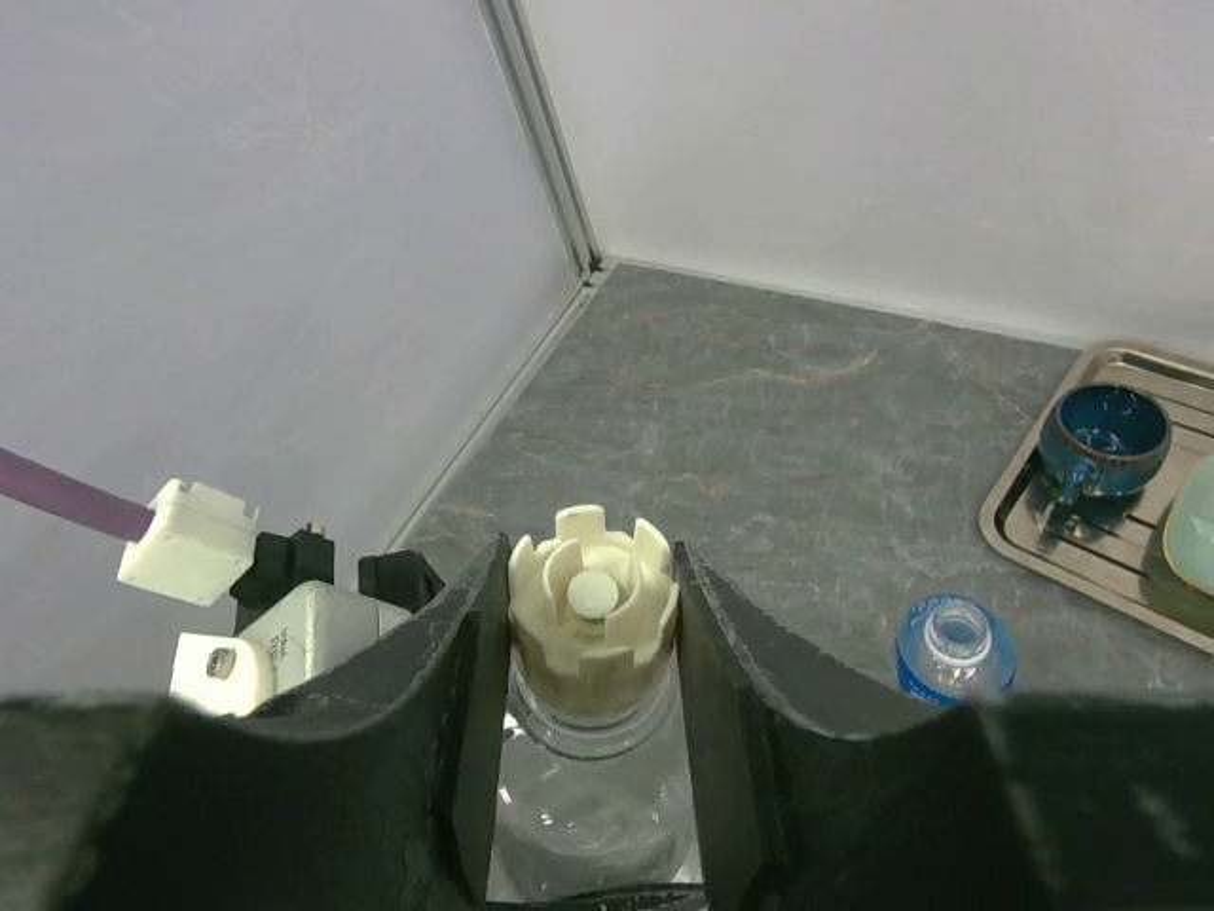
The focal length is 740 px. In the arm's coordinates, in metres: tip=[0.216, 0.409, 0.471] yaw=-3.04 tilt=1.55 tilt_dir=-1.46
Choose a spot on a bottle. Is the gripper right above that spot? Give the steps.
Bottle: pixel (955, 650)
Spot straight below the gripper: (593, 560)
Error right in the picture ≈ 0.119 m
Error up in the picture ≈ 0.080 m (as if seen from straight overhead; perspective puts the point's pixel below the landing spot)
Picture right, in the arm's axes = (cos(yaw), sin(yaw)) = (cos(-3.04), sin(-3.04)) = (-0.995, -0.101)
Picture up, in the arm's axes = (-sin(yaw), cos(yaw)) = (0.101, -0.995)
Move = error right × picture right + error up × picture up = 0.119 × (-0.995, -0.101) + 0.080 × (0.101, -0.995) = (-0.110, -0.092) m
Goal = tip + move = (0.216, 0.409) + (-0.110, -0.092) = (0.106, 0.317) m
Distance to move = √((-0.110)² + (-0.092)²) = 0.143 m
Lined up (within 0.02 m)? 0.143 ≥ 0.02, so no
